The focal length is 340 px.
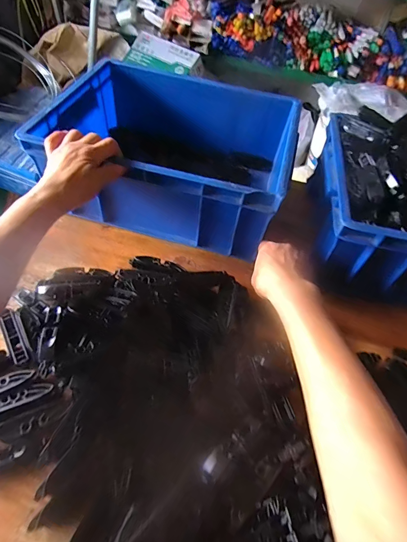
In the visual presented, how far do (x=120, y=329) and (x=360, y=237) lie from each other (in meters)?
0.294

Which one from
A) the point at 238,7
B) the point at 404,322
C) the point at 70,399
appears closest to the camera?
the point at 70,399

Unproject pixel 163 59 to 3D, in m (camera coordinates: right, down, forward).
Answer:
(-0.173, -0.920, 1.459)

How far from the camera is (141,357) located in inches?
14.02

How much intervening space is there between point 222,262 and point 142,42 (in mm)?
1451

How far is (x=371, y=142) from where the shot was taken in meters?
0.473

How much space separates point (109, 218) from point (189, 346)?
25.3cm

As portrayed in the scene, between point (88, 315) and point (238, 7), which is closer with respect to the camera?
point (88, 315)

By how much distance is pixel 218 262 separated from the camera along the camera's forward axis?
0.479 meters

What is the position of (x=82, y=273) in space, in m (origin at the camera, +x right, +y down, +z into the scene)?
(-0.157, 0.004, 0.436)

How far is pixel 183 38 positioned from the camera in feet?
5.147

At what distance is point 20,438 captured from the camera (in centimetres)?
31.0

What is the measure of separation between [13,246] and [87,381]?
0.151 metres

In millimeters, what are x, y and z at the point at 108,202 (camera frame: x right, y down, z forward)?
(-136, -99, 483)

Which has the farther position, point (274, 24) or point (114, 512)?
point (274, 24)

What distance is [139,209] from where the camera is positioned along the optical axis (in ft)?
1.588

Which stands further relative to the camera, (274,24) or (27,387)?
(274,24)

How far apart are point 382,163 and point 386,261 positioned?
0.126 meters

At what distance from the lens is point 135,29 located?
158.8cm

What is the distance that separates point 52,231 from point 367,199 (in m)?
0.429

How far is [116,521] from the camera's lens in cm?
27.3

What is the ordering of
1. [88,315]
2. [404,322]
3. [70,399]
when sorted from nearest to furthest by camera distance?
[70,399], [88,315], [404,322]

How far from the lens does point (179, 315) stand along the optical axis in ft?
1.255
